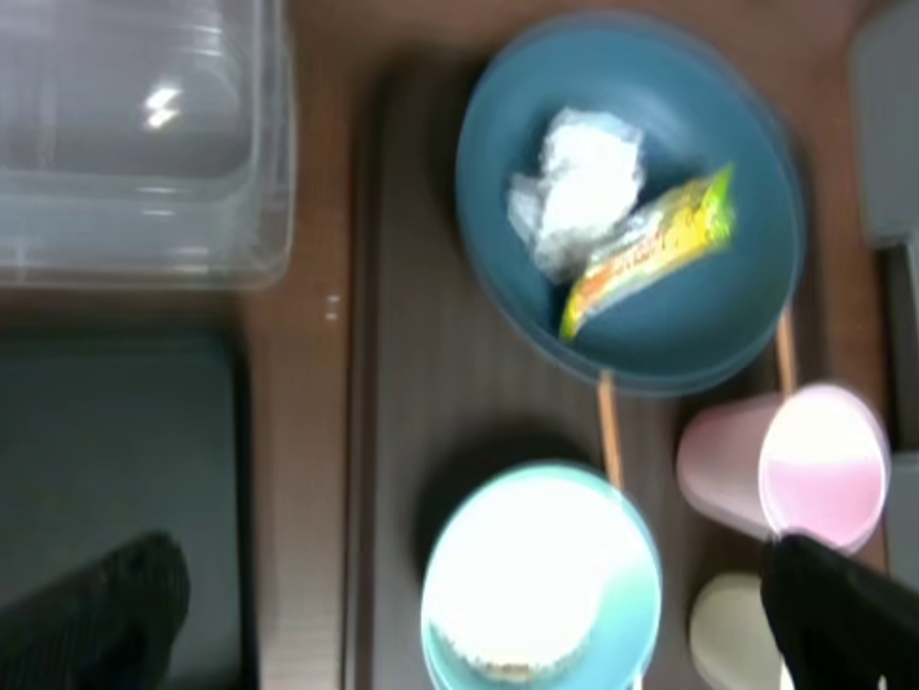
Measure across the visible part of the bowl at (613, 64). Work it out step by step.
Physical size: about 20.4 cm
Edges: (491, 66), (767, 343)
Size in pixels = sqrt((767 - 491)^2 + (343 - 66)^2) = 391 px
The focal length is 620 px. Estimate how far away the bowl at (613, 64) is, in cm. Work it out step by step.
Distance = focal length * physical size / size in pixels = 620 * 20.4 / 391 = 32.3 cm
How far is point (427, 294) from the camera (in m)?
0.338
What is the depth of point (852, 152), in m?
0.444
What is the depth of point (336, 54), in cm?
34.1
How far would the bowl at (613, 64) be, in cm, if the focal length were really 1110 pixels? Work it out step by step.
Distance = focal length * physical size / size in pixels = 1110 * 20.4 / 391 = 57.9 cm
